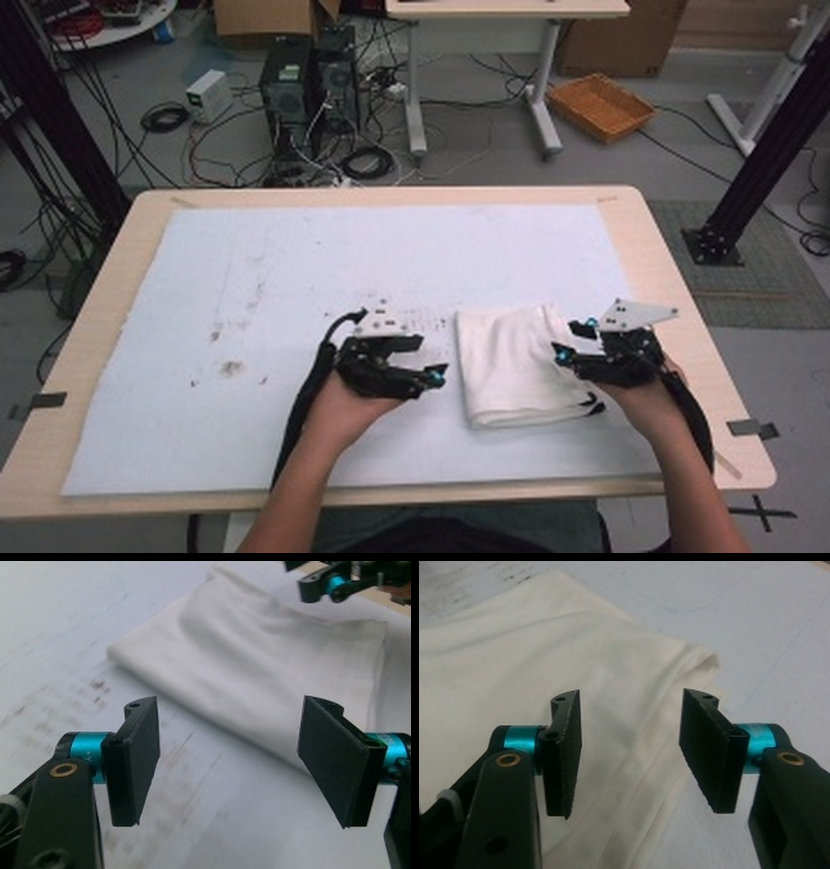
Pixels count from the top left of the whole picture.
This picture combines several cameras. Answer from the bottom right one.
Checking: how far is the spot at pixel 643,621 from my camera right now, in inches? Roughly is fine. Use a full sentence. From the viewpoint of this photo, the spot at pixel 643,621 is 8 in away.
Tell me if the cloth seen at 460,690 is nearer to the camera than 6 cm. Nope.
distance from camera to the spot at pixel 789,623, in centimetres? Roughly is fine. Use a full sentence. Measured from the camera, the spot at pixel 789,623 is 25 cm away.
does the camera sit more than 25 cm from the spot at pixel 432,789 Nope.
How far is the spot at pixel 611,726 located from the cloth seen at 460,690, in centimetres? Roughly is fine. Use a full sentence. The cloth seen at 460,690 lies at a distance from the spot at pixel 611,726 of about 9 cm.
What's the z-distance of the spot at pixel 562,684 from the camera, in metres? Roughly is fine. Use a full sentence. From the viewpoint of this photo, the spot at pixel 562,684 is 0.17 m away.
